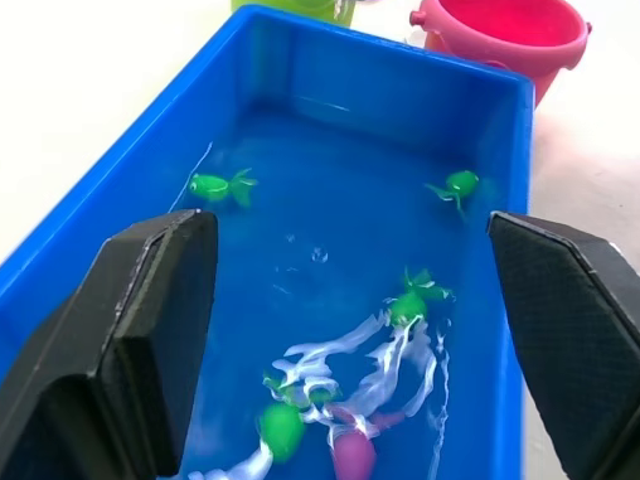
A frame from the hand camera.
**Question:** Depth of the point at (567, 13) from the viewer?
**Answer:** 13.6 in

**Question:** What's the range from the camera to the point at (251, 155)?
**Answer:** 12.7 in

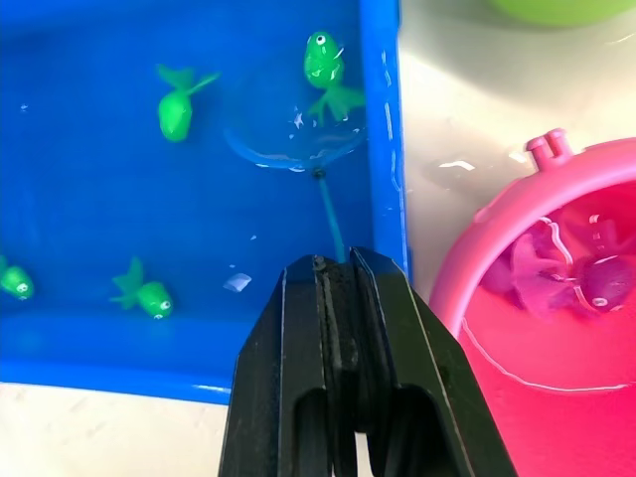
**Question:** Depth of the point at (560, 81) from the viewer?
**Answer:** 6.6 in

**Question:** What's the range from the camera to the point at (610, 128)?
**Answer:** 6.4 in

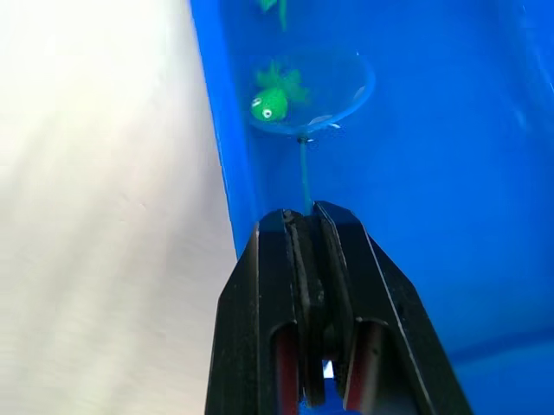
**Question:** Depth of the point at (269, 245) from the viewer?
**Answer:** 2.7 in

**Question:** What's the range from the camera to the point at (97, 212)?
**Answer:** 7.7 in

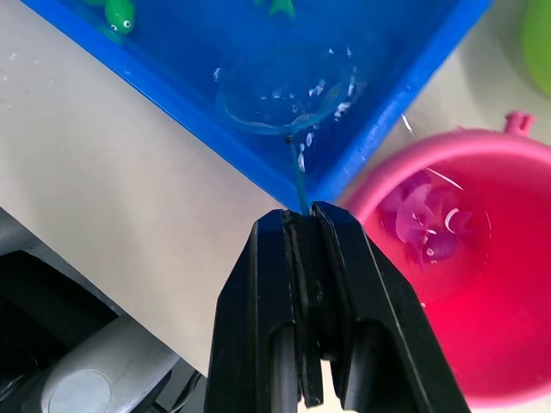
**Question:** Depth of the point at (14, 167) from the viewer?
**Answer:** 9.2 in

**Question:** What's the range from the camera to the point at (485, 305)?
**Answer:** 7.2 in

